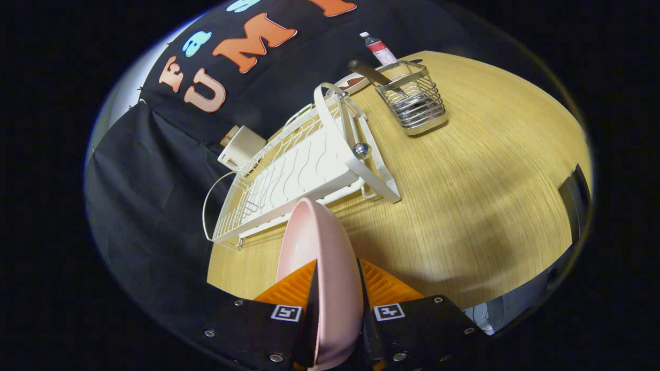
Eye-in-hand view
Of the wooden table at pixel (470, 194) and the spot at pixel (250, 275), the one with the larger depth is the spot at pixel (250, 275).
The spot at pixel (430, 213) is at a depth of 6 in.
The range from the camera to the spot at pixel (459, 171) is 6 in.
